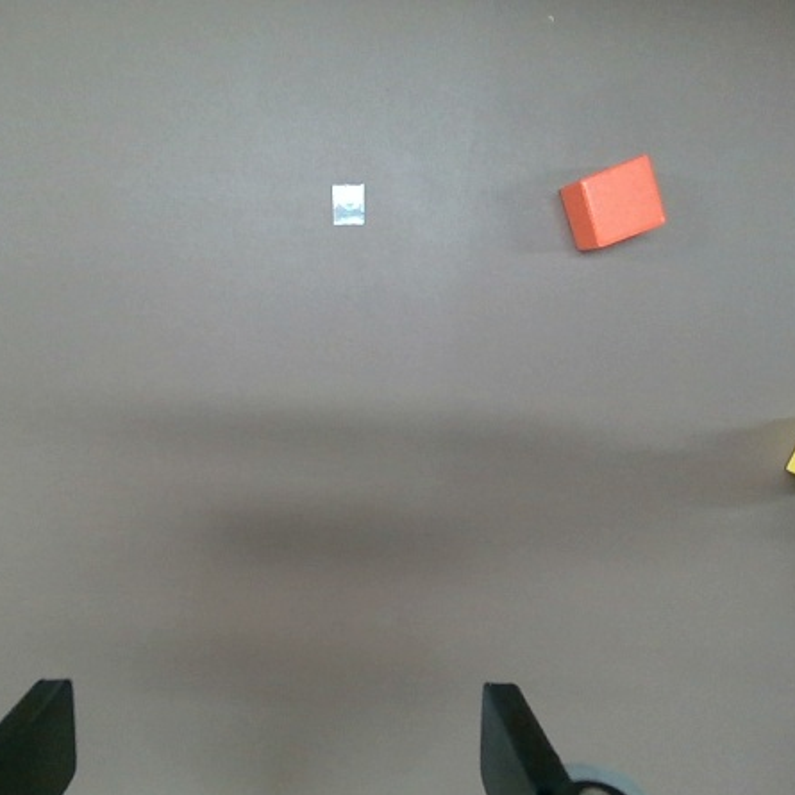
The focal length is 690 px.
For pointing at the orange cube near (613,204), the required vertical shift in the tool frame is up.
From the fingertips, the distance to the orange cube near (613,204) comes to 444 mm.
